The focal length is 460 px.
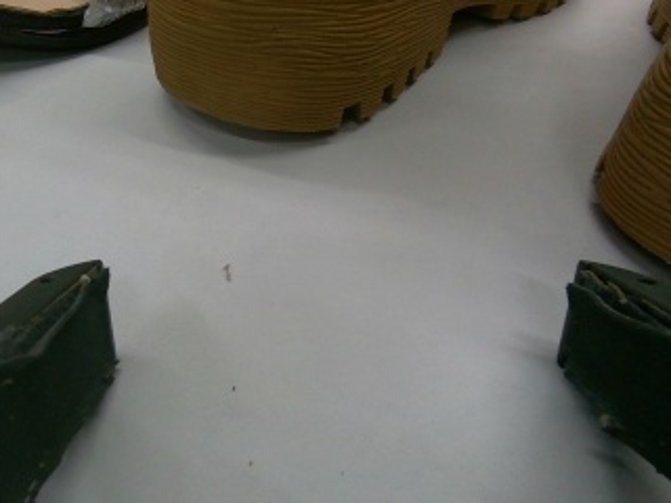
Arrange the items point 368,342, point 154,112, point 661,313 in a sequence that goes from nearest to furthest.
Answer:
point 661,313
point 368,342
point 154,112

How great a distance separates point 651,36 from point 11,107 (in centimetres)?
27.5

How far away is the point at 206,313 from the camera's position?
10.3cm

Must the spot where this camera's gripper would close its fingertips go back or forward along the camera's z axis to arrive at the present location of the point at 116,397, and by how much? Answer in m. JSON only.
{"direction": "back", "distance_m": 0.025}

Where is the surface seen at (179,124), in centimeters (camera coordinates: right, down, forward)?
(-5.4, -4.4, 15.2)

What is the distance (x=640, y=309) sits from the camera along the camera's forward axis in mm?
75

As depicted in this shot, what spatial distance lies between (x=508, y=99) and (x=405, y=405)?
131mm

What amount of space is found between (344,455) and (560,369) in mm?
50

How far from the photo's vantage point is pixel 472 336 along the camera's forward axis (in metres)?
0.10

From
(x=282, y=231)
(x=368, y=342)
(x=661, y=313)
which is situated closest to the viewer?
(x=661, y=313)

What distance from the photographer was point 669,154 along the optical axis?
0.11 metres

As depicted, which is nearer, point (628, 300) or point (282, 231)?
point (628, 300)

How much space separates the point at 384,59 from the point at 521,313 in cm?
8.6

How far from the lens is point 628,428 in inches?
2.99

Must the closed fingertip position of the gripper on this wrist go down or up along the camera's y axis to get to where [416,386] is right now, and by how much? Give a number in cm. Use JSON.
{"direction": "down", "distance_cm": 1.9}

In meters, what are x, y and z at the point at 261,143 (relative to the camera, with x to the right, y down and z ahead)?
(-0.025, -0.036, 0.148)

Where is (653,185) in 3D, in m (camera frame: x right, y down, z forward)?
(0.075, -0.016, 0.115)

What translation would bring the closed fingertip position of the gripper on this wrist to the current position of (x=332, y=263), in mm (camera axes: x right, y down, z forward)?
(0, -6, 4)

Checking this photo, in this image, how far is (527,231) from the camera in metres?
0.13

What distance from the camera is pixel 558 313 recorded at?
0.11 meters

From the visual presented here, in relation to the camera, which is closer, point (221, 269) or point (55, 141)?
point (221, 269)

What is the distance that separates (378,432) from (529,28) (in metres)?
0.21

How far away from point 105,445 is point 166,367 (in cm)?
1.8

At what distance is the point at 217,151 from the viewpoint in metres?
0.14

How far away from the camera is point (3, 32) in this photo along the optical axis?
16.3 centimetres

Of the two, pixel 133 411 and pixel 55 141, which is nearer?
pixel 133 411

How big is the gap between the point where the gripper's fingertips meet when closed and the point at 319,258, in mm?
8
